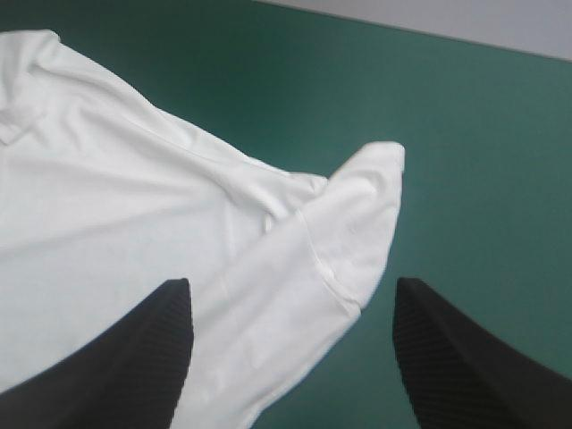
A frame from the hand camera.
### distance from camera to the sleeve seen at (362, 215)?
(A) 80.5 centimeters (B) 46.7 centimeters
B

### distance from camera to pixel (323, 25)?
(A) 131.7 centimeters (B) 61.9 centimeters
B

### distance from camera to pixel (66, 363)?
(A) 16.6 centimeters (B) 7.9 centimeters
B

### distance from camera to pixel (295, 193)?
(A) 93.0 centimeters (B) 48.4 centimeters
B

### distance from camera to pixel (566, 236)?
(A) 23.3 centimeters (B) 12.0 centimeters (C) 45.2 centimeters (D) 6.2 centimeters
C

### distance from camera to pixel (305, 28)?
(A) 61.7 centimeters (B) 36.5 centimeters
A

